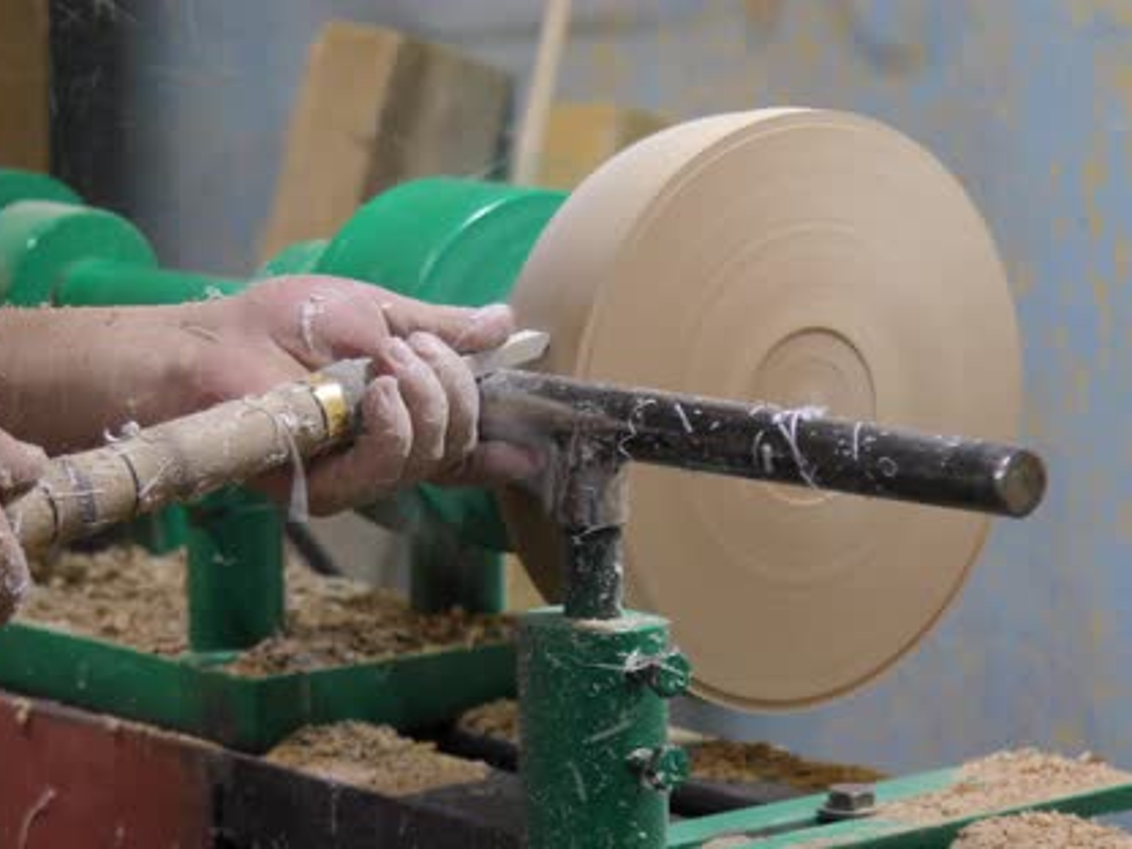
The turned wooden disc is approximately 0.3 m in width.
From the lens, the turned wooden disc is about 1.5 m away.
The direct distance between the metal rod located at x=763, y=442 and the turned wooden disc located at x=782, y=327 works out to 0.2 m.
